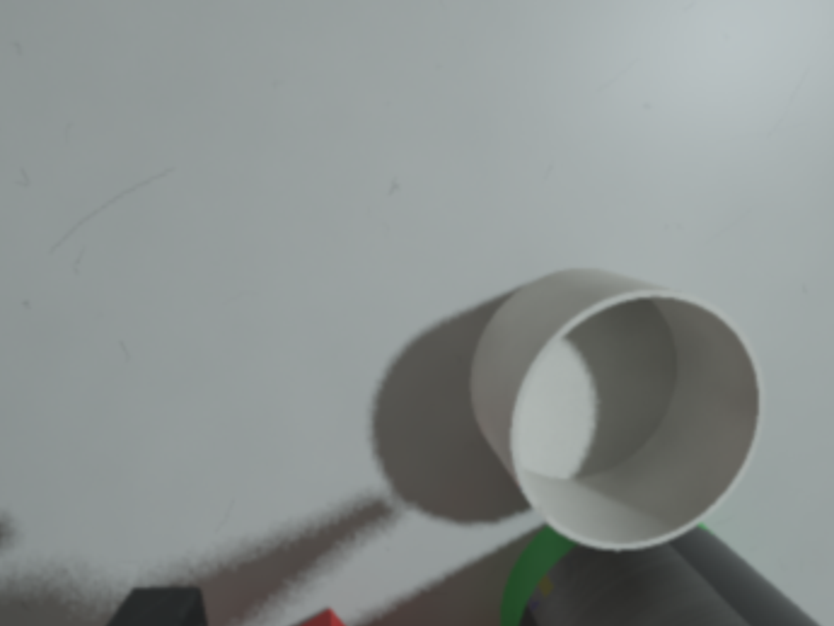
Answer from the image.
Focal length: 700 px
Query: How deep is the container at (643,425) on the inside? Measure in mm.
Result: 35
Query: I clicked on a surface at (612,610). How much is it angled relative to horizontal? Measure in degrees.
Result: 90
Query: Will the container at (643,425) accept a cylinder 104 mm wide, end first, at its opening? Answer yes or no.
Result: no
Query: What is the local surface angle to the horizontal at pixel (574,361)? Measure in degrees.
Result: 0
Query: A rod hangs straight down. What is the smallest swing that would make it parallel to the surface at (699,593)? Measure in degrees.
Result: 0
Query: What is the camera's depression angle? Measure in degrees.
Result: 77
